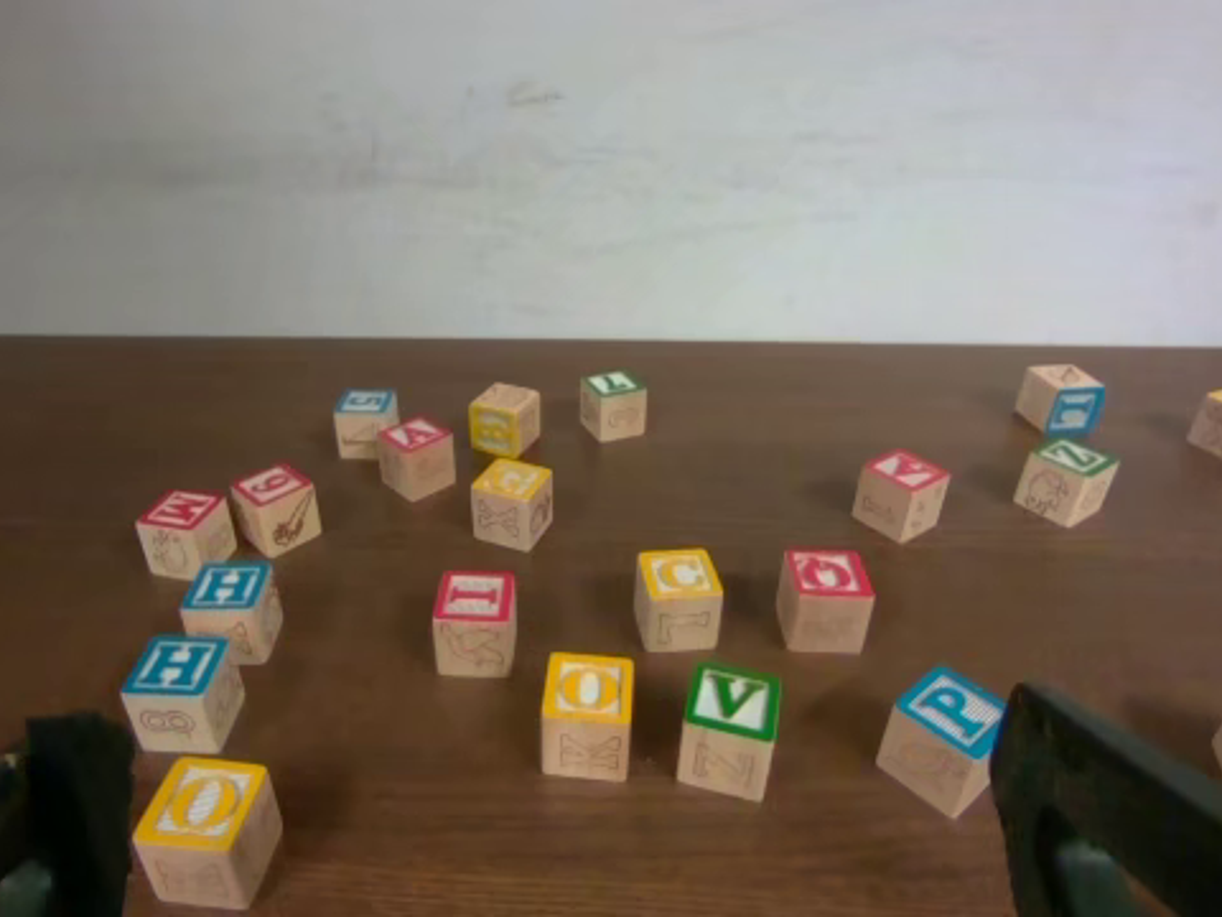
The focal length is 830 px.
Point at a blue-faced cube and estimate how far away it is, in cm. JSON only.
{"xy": [182, 691], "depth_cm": 28.4}
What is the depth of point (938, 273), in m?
0.584
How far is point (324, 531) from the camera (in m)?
0.415
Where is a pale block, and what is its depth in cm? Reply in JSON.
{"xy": [187, 531], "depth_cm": 36.7}
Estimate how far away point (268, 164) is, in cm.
57.5
